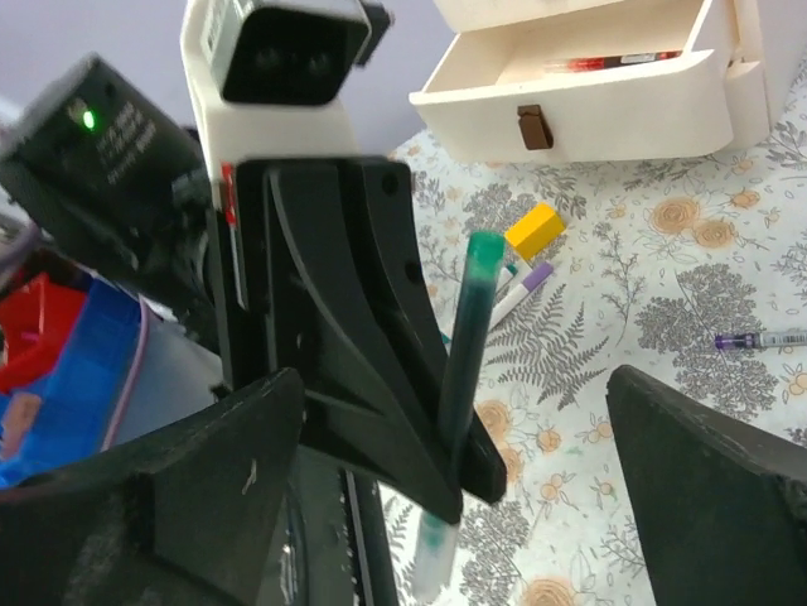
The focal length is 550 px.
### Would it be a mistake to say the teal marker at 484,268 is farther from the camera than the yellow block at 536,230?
yes

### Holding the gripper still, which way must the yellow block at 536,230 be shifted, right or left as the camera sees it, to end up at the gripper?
left

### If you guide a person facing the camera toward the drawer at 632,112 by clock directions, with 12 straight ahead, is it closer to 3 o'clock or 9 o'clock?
9 o'clock

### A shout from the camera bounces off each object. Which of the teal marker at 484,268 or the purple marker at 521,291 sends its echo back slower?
the purple marker

